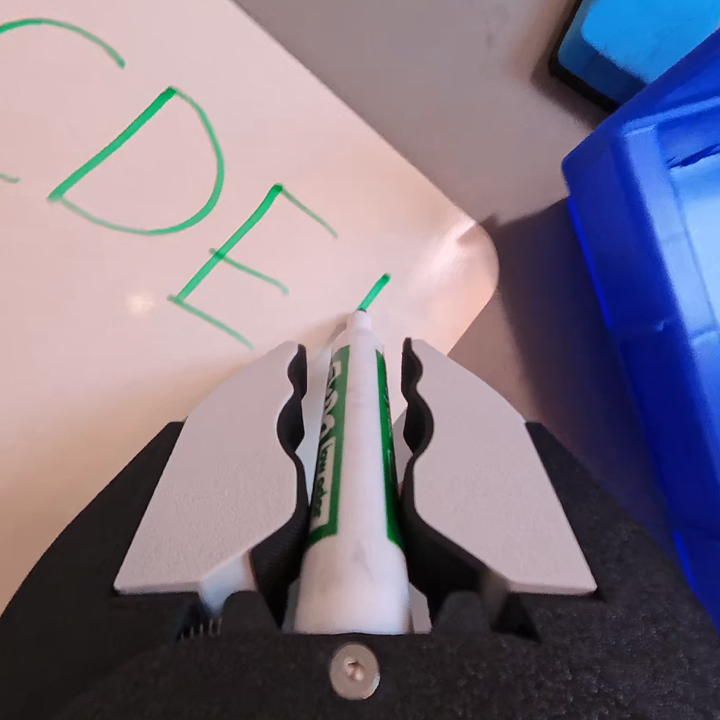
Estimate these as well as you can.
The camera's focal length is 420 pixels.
real distance the point at (461,531) to the point at (189,343):
120 millimetres
the point at (461,531) camera range:
69 millimetres
the point at (278,679)-the point at (138,370) closer to camera:
The point at (278,679)
